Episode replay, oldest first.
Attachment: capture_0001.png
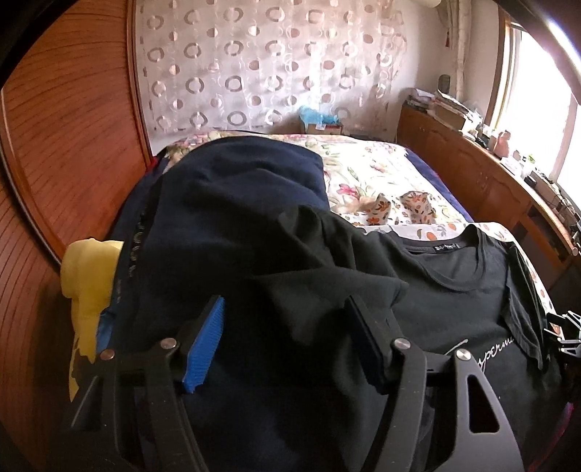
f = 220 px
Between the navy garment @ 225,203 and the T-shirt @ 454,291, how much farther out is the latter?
Just about 58 mm.
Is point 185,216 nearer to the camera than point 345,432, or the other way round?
Point 345,432 is closer to the camera.
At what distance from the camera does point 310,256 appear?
Depth: 122 mm.
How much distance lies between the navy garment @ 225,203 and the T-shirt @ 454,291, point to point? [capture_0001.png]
I'd say 270 mm.
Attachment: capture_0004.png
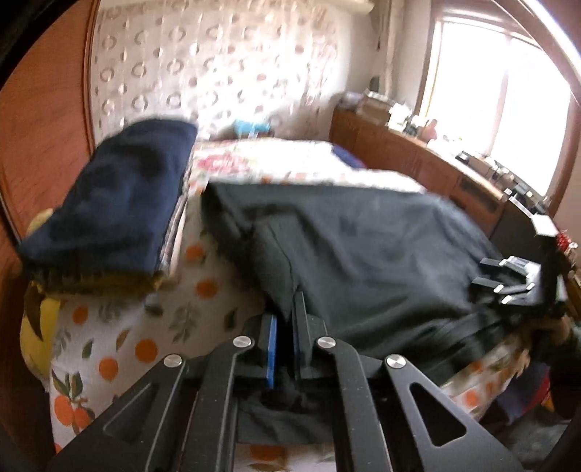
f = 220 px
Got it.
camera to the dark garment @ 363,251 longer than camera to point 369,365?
Yep.
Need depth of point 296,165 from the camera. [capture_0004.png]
I'd estimate 1110 mm.
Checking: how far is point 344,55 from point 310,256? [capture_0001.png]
~1962 mm
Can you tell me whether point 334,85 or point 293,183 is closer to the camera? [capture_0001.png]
Point 293,183 is closer.
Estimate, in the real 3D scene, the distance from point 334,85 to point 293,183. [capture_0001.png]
roughly 1856 mm
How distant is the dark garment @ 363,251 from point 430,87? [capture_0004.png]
Around 2161 mm.
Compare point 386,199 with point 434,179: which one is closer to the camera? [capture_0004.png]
point 386,199
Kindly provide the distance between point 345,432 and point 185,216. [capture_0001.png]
About 175 mm, straight-line.
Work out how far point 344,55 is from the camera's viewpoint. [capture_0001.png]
The camera is 1349 mm from point 344,55.
